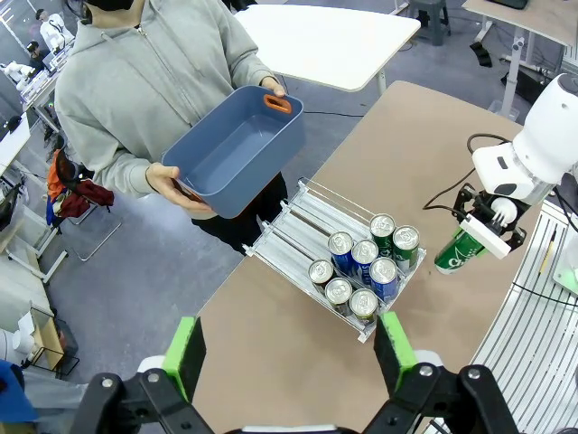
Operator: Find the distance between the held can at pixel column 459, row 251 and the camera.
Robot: About 52.1 cm.
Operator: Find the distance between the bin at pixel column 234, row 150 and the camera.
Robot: About 74.6 cm.
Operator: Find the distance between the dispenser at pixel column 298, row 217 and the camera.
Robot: About 85.4 cm.
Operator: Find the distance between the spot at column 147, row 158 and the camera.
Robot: About 72.8 cm.
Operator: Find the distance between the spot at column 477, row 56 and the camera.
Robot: About 217.4 cm.
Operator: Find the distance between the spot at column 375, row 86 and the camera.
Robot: About 235.2 cm.
